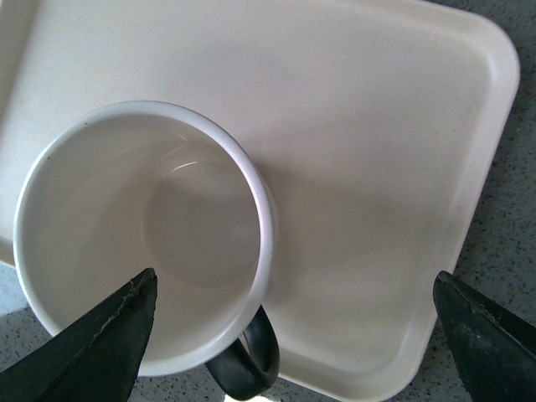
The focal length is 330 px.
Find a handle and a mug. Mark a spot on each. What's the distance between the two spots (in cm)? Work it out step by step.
Handle: pixel (244, 374), depth ≈ 12.2 cm
Mug: pixel (85, 217), depth ≈ 14.2 cm
Difference in the image plane ≈ 9.1 cm
Depth difference = 14.2 − 12.2 = 2.0 cm
Distance = √(difference in the image plane² + depth difference²) = √(9.1² + 2.0²) = 9.3 cm
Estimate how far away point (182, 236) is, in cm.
19.9
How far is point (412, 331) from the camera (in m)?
0.184
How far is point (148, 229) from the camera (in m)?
0.201
